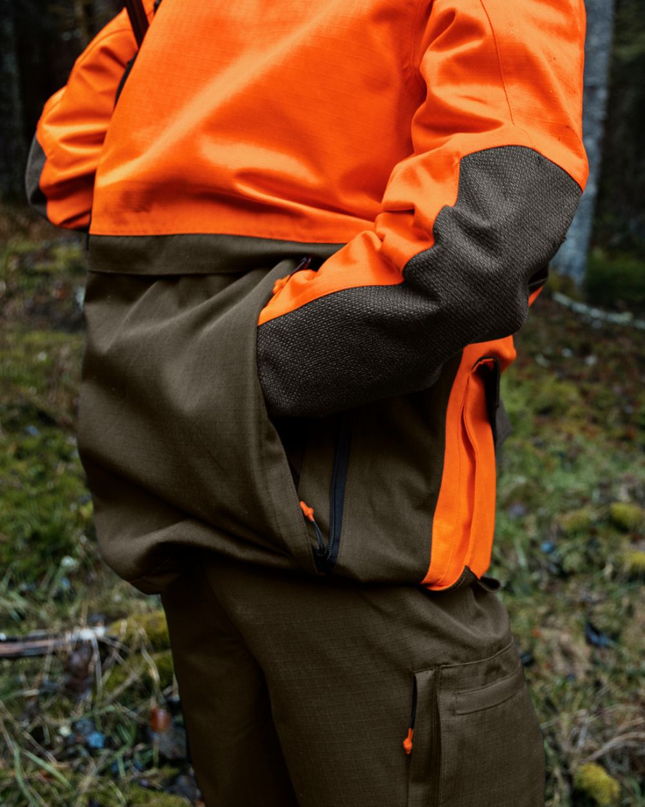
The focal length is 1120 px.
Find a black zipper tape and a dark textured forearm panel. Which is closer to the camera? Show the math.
Black zipper tape: pixel (336, 496), depth ≈ 110.4 cm
Dark textured forearm panel: pixel (426, 296), depth ≈ 100.3 cm
Depths: 100.3 < 110.4
Closer: dark textured forearm panel
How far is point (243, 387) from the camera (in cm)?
106.6
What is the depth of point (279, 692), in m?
1.163
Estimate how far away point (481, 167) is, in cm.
101.5
